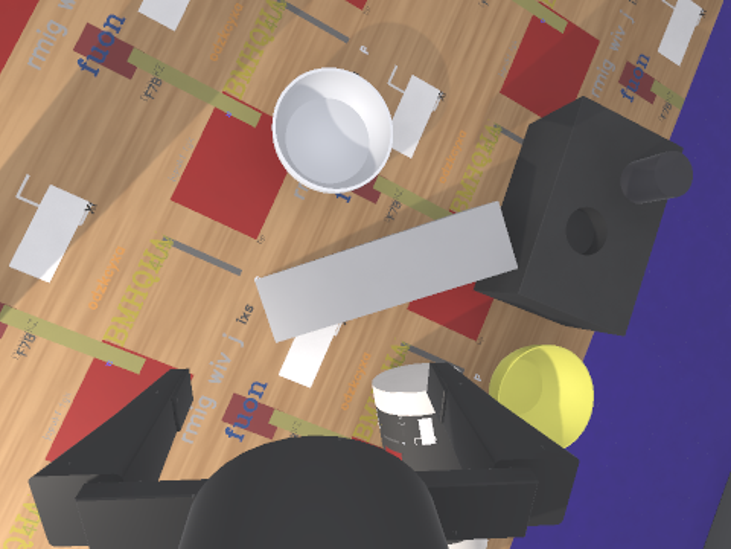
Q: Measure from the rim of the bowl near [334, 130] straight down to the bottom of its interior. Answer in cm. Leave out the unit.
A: 2.3
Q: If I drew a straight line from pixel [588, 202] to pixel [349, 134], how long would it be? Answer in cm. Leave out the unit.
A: 17.5
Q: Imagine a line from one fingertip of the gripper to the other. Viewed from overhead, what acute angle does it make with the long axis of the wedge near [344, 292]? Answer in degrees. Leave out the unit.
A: 18
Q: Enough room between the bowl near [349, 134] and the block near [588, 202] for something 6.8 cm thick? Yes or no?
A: Yes.
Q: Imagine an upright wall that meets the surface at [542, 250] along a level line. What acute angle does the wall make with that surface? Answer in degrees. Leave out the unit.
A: 89
